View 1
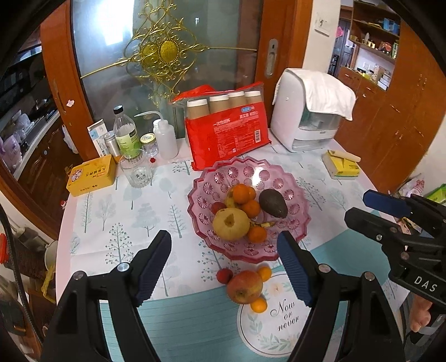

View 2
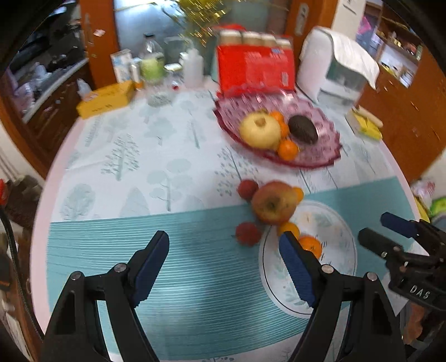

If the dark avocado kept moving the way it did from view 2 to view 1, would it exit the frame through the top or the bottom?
the bottom
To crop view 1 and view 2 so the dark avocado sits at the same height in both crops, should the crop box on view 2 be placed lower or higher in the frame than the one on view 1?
higher
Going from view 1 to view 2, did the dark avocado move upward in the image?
yes
